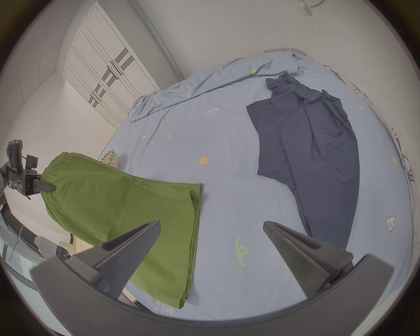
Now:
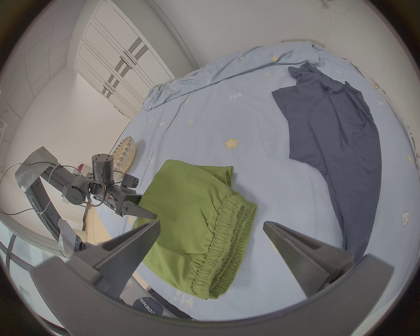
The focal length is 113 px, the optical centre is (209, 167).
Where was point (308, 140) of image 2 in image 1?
[277, 155]
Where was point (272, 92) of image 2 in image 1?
[247, 106]
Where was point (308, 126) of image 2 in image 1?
[278, 140]
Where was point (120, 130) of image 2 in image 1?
[106, 139]
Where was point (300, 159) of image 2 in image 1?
[268, 175]
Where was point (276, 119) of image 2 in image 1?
[248, 134]
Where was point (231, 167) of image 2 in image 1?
[200, 185]
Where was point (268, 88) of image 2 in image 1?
[243, 102]
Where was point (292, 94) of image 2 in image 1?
[266, 108]
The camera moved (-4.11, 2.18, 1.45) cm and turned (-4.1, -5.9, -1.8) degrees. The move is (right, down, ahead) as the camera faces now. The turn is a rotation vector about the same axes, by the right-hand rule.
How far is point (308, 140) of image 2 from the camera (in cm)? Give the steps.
Match in image 1: (277, 155)
Lens distortion: too large to triangulate
Depth ≈ 19.7 cm
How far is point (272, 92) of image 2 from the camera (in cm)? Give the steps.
Match in image 1: (247, 106)
Lens distortion: too large to triangulate
Depth ≈ 31.6 cm
